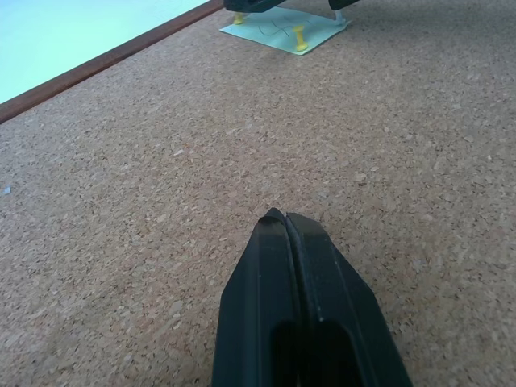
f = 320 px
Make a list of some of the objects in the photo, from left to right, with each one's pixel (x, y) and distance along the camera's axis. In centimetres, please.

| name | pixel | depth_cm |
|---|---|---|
| yellow push pin | [239, 17] | 22.6 |
| light blue paper note | [273, 27] | 21.0 |
| yellow push pin | [301, 45] | 18.4 |
| white push pin | [340, 20] | 20.0 |

